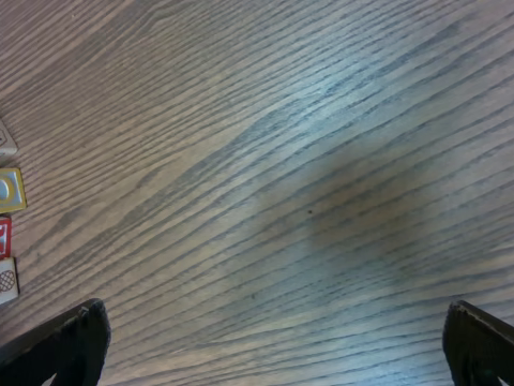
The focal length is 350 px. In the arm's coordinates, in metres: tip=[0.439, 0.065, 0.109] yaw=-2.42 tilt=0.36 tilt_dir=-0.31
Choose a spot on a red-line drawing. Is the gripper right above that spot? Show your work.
Red-line drawing: pixel (0, 283)
Going straight down, the gripper lands at: (312, 228)
Offset right in the image ≈ -0.221 m
Offset up in the image ≈ -0.051 m
Image right, in the arm's axes = (cos(yaw), sin(yaw)) = (cos(-2.42), sin(-2.42)) = (-0.751, -0.661)
Image up, in the arm's axes = (-sin(yaw), cos(yaw)) = (0.661, -0.751)
Move = offset right × image right + offset up × image up = -0.221 × (-0.751, -0.661) + (-0.051) × (0.661, -0.751) = (0.132, 0.184) m
Target = tip + move = (0.439, 0.065) + (0.132, 0.184) = (0.571, 0.249) m
Distance to move = √(0.132² + 0.184²) = 0.226 m
Lined up (within 0.02 m)? 0.226 ≥ 0.02, so no
